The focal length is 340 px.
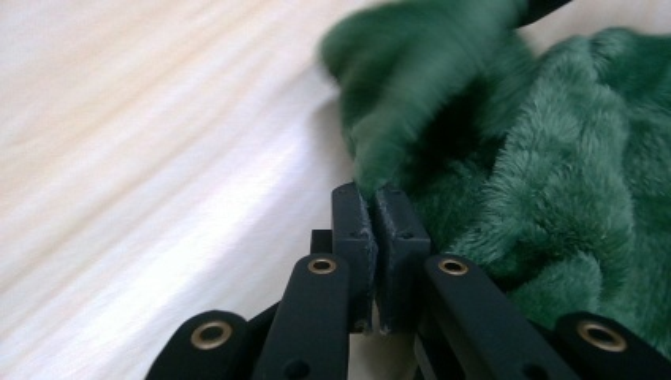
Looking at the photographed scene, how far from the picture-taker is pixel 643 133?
0.095 metres

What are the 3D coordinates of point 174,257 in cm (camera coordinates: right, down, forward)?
(-6.4, 2.7, 13.5)

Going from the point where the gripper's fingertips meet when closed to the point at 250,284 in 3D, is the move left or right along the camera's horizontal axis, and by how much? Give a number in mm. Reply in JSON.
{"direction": "left", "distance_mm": 43}

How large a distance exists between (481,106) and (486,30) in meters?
0.023

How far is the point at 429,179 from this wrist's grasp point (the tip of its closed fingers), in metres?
0.029

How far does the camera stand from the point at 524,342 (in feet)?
0.170

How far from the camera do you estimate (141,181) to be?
0.478 feet

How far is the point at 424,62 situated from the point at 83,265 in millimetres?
142

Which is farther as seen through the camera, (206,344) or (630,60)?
(630,60)

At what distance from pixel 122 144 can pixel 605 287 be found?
0.181 m

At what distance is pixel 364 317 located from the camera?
8.2 centimetres

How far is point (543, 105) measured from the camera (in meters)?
0.094

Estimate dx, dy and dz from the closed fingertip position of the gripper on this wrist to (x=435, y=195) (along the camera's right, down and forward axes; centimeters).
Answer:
(2.5, -0.6, 0.5)

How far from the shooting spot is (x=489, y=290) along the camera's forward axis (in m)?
0.065

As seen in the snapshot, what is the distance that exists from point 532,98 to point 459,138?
0.028 m

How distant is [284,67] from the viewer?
0.178m

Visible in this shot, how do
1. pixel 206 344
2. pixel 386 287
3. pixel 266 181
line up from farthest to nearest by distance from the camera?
pixel 266 181 → pixel 386 287 → pixel 206 344

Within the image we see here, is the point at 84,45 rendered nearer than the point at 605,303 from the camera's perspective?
No

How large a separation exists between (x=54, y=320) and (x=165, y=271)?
0.129 ft

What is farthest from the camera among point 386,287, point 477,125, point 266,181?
point 266,181

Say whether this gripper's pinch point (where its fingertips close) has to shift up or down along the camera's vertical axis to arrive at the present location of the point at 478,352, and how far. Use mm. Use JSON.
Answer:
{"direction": "down", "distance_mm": 17}

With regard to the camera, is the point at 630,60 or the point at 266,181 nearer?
the point at 630,60

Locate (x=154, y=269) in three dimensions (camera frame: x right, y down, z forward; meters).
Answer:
(-0.070, 0.031, 0.133)

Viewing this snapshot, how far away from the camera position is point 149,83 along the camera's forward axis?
0.165 meters

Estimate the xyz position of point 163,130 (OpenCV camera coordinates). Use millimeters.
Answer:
(-78, -27, 156)

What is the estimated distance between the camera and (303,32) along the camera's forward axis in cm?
18.9

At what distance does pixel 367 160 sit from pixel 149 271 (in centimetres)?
9.6
